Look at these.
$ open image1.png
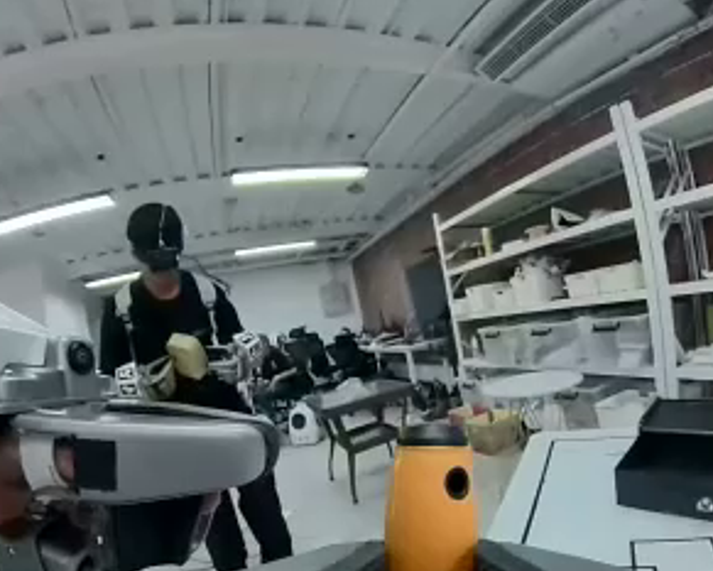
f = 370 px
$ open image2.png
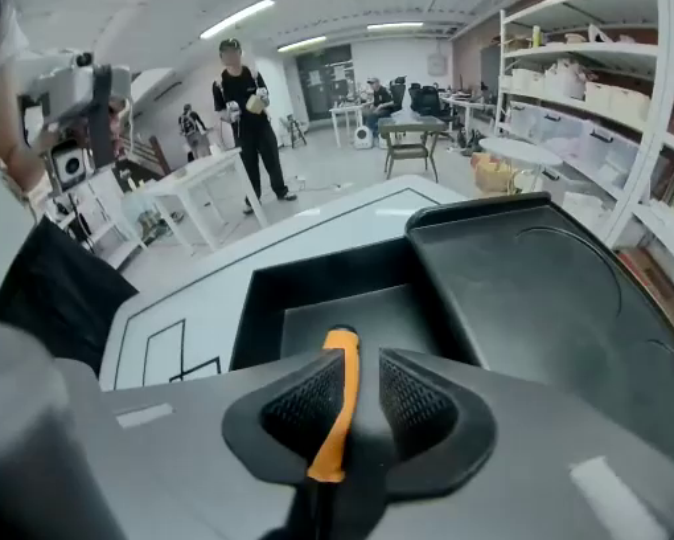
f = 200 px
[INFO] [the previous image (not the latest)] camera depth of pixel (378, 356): 5.83 m
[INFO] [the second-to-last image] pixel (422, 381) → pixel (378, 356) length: 1.27 m
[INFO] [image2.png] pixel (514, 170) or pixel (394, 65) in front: Pixel (514, 170)
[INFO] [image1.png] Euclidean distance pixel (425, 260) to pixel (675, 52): 3.17 m
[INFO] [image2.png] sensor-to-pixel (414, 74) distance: 3.78 m
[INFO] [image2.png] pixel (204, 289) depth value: 0.25 m
